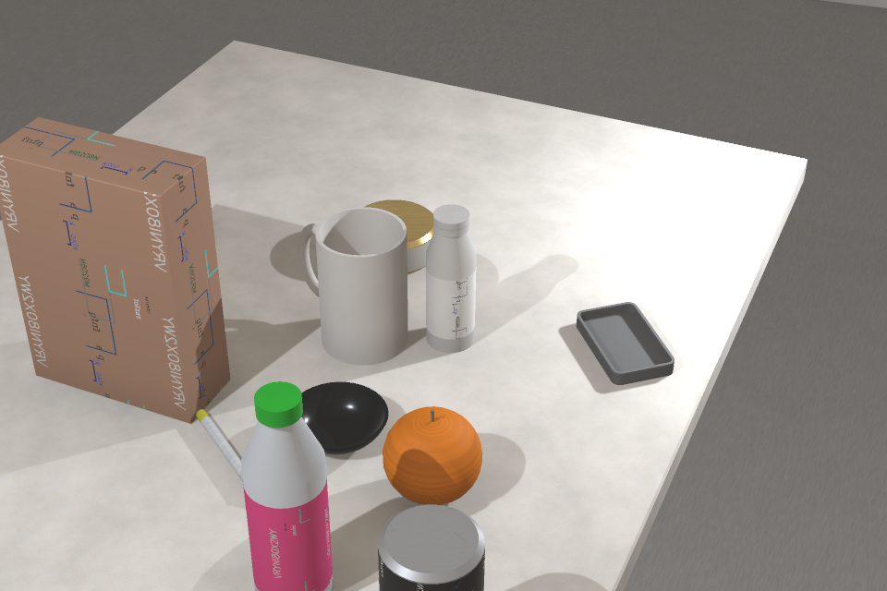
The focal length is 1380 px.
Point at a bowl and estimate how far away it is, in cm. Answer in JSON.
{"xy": [344, 416], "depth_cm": 111.5}
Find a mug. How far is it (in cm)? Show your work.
Location: (359, 283)
Edge pixels: (351, 208), (354, 364)
Span in pixels = sqrt((354 - 351)^2 + (364 - 208)^2) = 156 px
Physical span: about 13.3 cm
Distance from the camera = focal length * physical span / span in pixels = 1380 * 13.3 / 156 = 117.7 cm
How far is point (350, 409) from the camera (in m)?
1.117
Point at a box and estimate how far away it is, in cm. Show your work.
Location: (115, 266)
Edge pixels: (97, 131), (127, 404)
Span in pixels = sqrt((127 - 97)^2 + (404 - 131)^2) = 275 px
Physical span: about 22.7 cm
Distance from the camera = focal length * physical span / span in pixels = 1380 * 22.7 / 275 = 113.9 cm
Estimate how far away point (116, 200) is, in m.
1.005
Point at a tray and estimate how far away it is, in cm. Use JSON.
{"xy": [625, 343], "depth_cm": 119.5}
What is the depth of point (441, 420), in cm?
101.3
